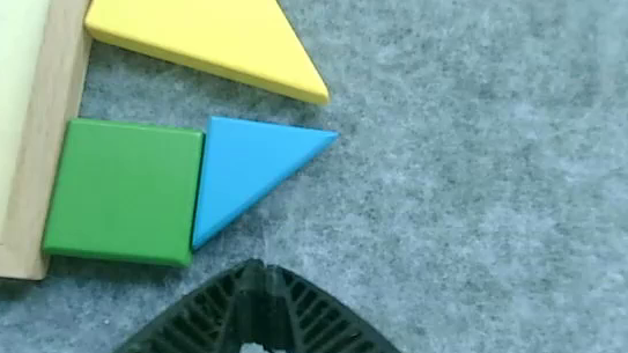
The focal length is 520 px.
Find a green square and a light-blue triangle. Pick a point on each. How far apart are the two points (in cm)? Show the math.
Green square: pixel (125, 193), depth ≈ 13.3 cm
Light-blue triangle: pixel (245, 168), depth ≈ 13.6 cm
Difference across the image ≈ 3.1 cm
Depth difference = 13.6 - 13.3 = 0.3 cm
Straight-line distance = sqrt(difference across the image^2 + depth difference^2) = sqrt(3.1^2 + 0.3^2) = 3.1 cm
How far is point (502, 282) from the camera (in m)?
0.142
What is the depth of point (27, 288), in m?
0.135
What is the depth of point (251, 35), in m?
0.144
